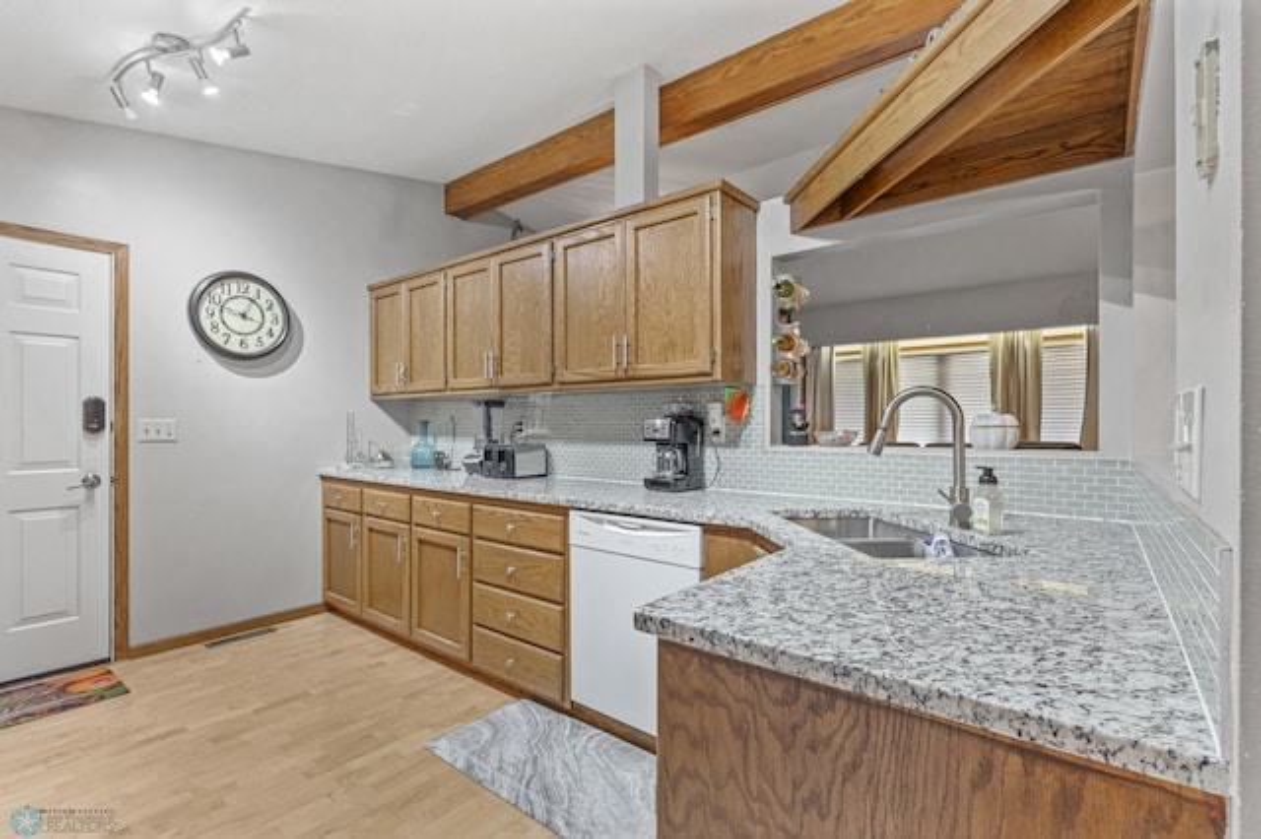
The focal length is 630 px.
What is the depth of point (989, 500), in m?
1.714
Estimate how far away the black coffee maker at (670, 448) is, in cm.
278.9
